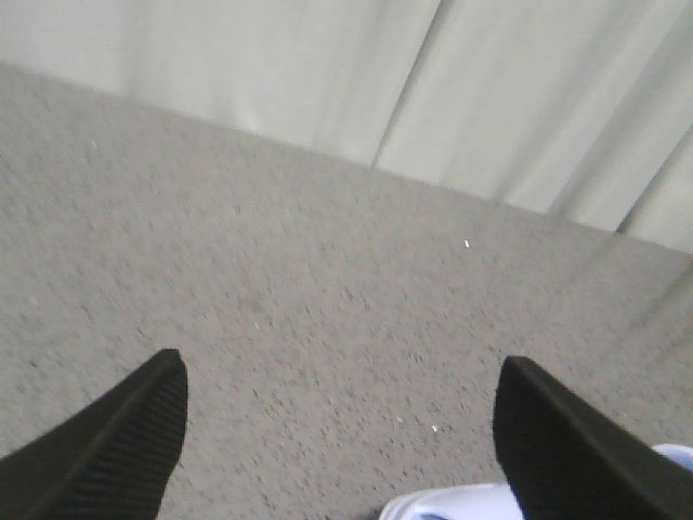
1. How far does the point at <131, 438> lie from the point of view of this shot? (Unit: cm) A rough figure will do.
8 cm
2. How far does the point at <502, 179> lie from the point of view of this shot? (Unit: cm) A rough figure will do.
66 cm
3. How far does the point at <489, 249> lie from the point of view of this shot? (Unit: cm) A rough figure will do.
55 cm
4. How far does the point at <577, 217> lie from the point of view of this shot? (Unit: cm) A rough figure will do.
72 cm
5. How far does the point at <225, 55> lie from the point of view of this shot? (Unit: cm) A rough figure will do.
49 cm
